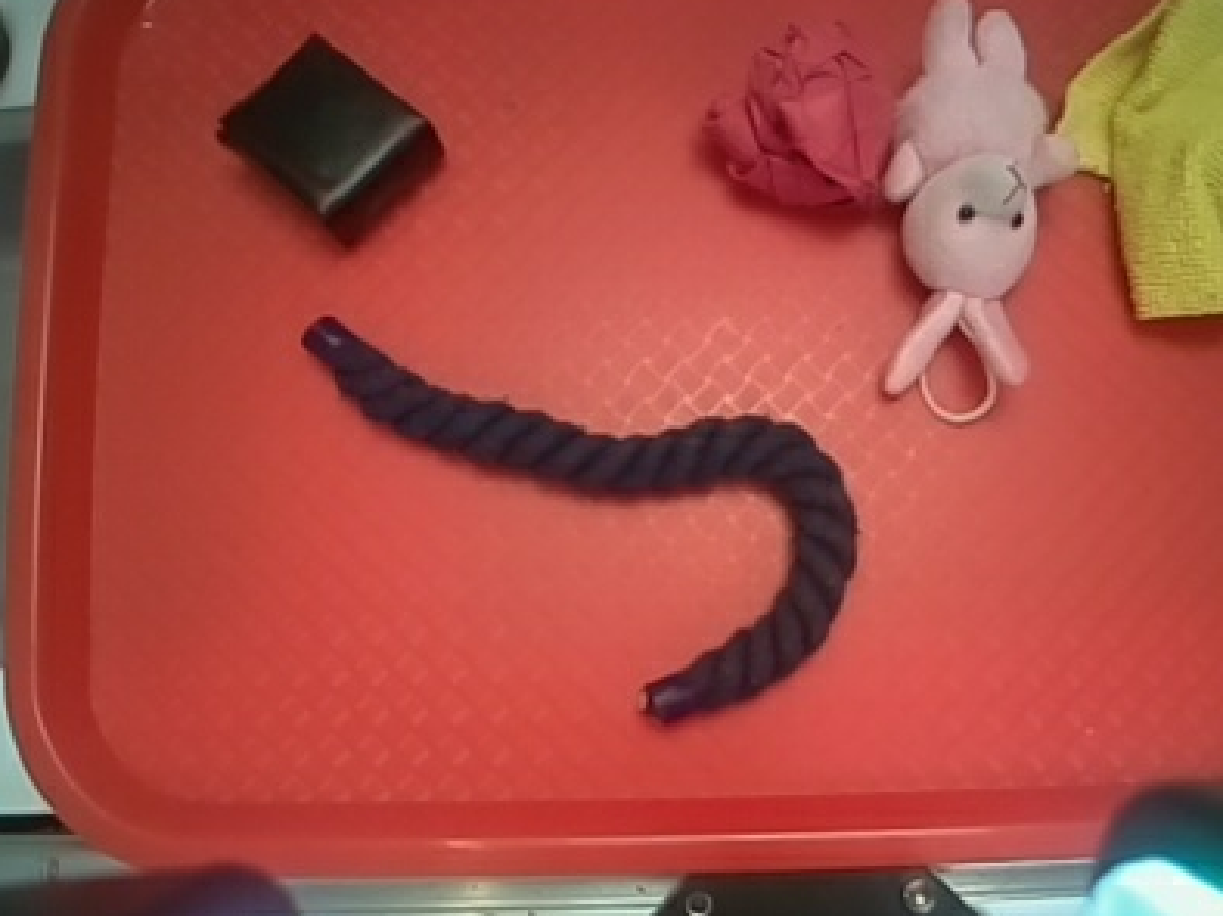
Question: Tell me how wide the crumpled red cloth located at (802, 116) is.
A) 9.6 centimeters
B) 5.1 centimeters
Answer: B

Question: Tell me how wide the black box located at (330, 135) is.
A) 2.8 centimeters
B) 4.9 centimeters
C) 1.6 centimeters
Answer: B

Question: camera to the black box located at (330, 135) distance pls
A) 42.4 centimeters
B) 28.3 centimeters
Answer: B

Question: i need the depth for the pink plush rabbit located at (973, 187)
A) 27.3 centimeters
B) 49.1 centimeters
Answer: A

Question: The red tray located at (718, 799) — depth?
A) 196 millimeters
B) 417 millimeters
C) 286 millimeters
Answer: C

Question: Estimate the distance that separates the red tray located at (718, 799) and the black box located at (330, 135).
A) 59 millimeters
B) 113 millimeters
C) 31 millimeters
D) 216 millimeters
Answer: D

